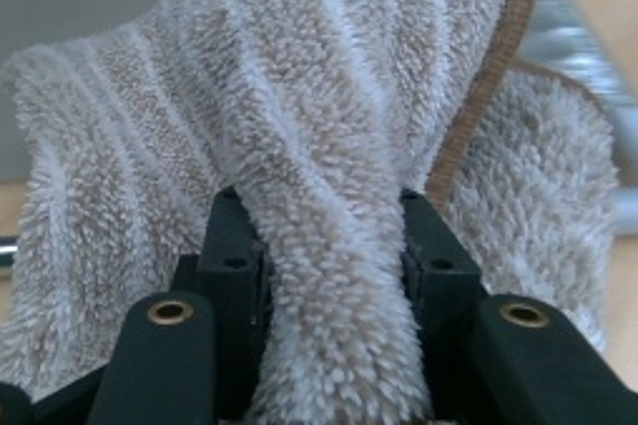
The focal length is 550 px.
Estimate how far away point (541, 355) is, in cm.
6.2
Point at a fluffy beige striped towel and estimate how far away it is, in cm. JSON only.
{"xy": [295, 86], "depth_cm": 9.7}
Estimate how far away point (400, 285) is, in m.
0.081
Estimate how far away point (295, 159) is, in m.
0.091
